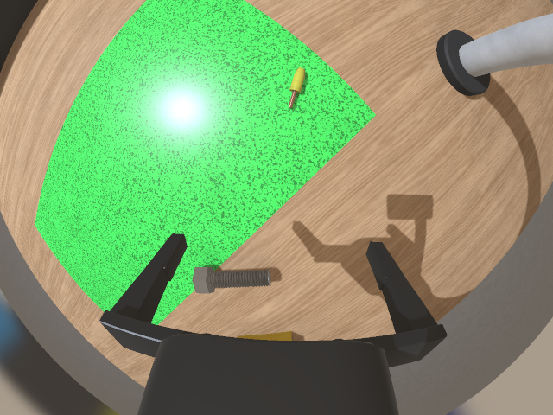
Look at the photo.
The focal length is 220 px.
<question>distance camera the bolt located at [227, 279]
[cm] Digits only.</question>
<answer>24.3</answer>
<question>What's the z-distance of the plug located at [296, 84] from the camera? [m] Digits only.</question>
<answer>0.196</answer>
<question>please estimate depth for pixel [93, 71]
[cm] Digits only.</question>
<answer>19.8</answer>
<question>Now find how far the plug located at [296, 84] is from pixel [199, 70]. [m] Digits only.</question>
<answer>0.108</answer>
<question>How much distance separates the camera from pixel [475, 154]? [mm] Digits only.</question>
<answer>212</answer>
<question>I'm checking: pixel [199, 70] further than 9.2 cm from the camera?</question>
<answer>yes</answer>
